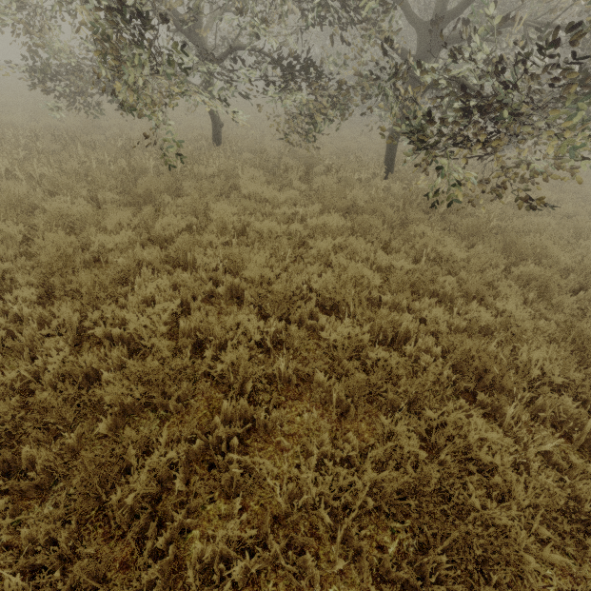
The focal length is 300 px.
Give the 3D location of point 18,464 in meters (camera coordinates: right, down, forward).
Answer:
(-2.47, 1.51, 2.69)

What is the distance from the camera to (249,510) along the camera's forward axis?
2.68m

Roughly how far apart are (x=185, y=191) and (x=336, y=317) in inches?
219

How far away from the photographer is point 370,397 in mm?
3671

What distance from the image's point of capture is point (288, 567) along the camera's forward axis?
2.23 metres

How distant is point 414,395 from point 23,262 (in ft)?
19.6

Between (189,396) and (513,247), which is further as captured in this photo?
(513,247)

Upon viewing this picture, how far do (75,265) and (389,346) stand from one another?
15.9ft

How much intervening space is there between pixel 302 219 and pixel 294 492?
608cm

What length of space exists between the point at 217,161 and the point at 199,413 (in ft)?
26.5

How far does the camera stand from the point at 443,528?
2.50m

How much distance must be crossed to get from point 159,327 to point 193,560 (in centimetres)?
226

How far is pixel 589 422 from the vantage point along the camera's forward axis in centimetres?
340

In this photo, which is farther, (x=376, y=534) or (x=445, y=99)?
(x=445, y=99)

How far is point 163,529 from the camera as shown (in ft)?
8.24

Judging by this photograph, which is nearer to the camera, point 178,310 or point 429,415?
point 429,415

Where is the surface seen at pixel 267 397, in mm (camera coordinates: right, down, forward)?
(-327, 1200, 3594)

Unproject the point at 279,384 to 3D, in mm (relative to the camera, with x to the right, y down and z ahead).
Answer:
(-189, 1035, 3531)

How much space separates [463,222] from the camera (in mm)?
6954

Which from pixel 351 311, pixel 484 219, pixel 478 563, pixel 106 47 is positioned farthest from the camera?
pixel 484 219

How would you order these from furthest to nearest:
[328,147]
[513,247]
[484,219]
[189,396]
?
[328,147], [484,219], [513,247], [189,396]

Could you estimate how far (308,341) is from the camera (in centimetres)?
397

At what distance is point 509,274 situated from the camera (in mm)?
5909
